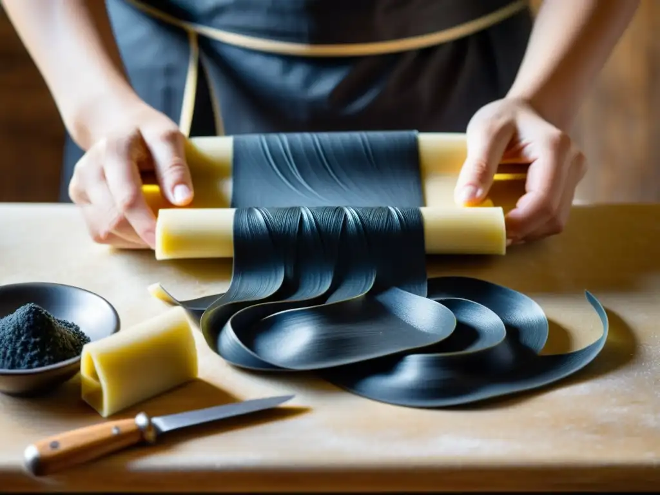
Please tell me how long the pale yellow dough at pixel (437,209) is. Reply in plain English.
Around 33.2 cm long.
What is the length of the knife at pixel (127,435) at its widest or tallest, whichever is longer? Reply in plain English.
around 18.9 cm
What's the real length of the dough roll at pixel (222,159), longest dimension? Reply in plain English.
It's 37.2 cm long.
